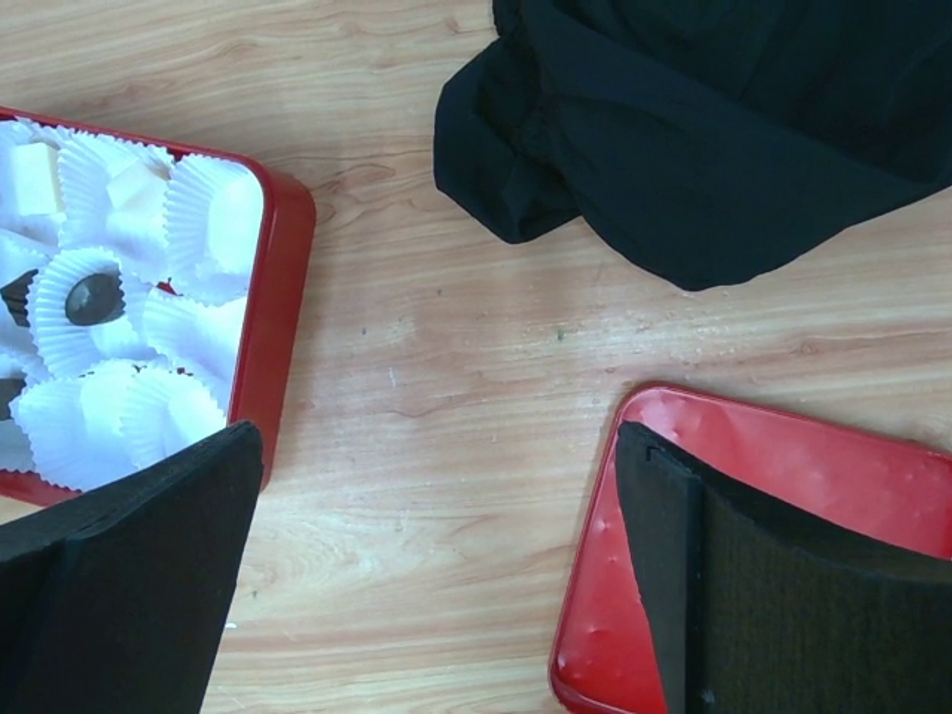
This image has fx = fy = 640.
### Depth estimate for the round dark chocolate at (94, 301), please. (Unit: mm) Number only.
333

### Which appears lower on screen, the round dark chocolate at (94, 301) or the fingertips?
the fingertips

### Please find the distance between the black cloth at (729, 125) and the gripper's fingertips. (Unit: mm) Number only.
176

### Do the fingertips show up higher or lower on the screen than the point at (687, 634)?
higher

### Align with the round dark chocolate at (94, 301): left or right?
left

